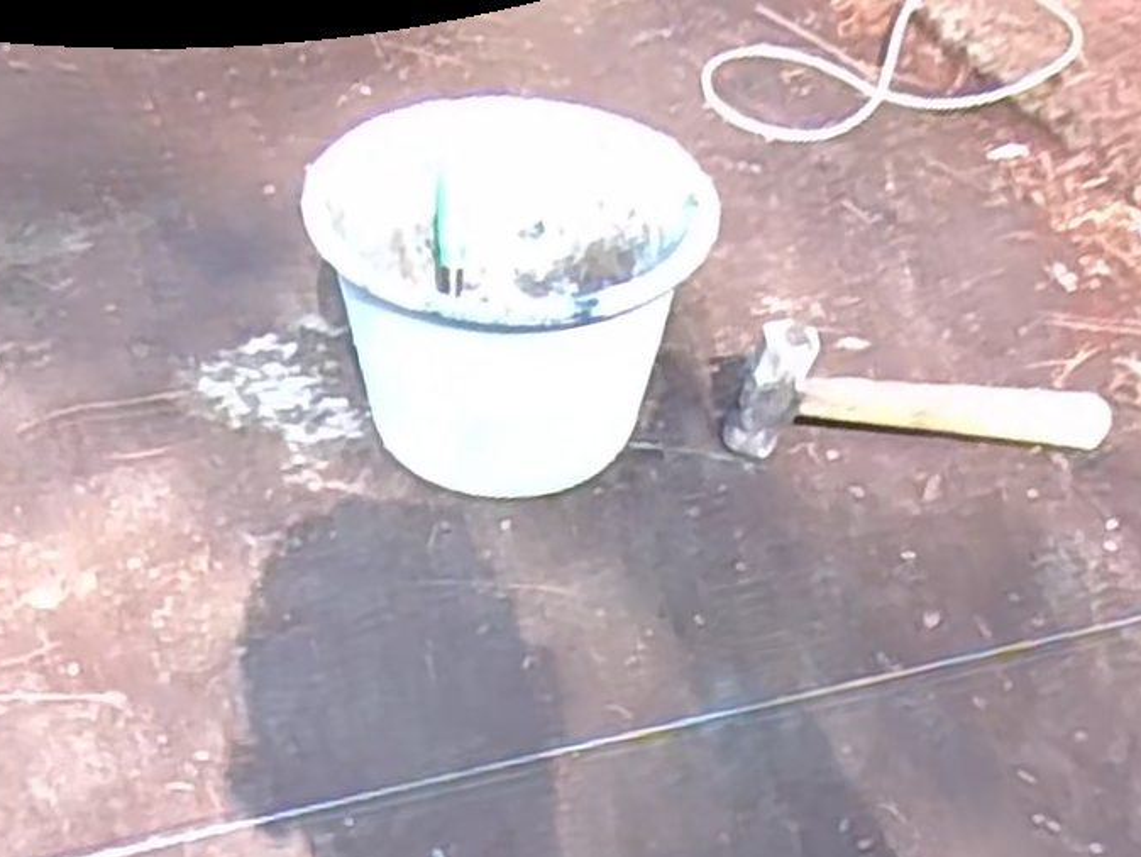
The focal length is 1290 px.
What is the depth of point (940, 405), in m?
0.92
